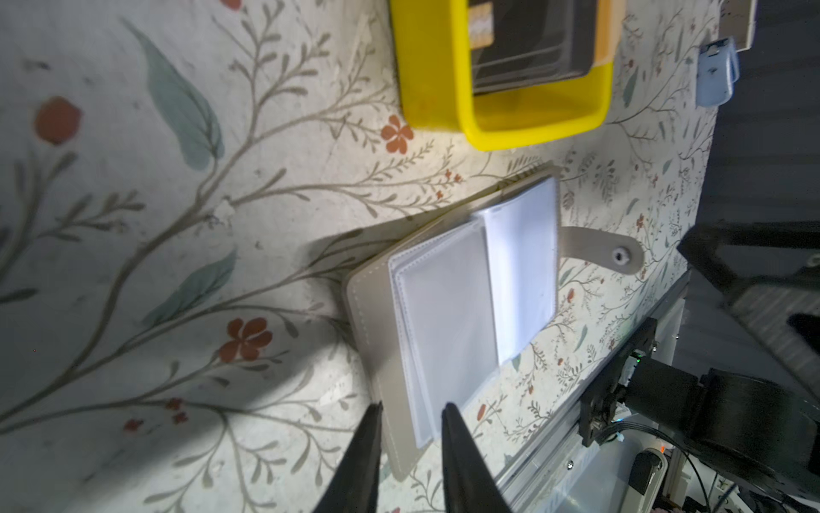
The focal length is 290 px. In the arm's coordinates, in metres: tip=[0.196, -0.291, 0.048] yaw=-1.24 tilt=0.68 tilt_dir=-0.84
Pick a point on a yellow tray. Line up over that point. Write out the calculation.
Yellow tray: pixel (431, 18)
Going straight down, the gripper lands at: (370, 384)
Gap right in the picture ≈ 0.012 m
Gap up in the picture ≈ 0.113 m
Picture right, in the arm's axes = (cos(yaw), sin(yaw)) = (cos(-1.24), sin(-1.24)) = (0.325, -0.946)
Picture up, in the arm's axes = (-sin(yaw), cos(yaw)) = (0.946, 0.325)
Move = gap right × picture right + gap up × picture up = 0.012 × (0.325, -0.946) + 0.113 × (0.946, 0.325) = (0.111, 0.025) m
Goal = tip + move = (0.196, -0.291) + (0.111, 0.025) = (0.307, -0.266) m
Length of the move = √(0.111² + 0.025²) = 0.114 m
Lined up already (within 0.02 m)? 0.114 ≥ 0.02, so no
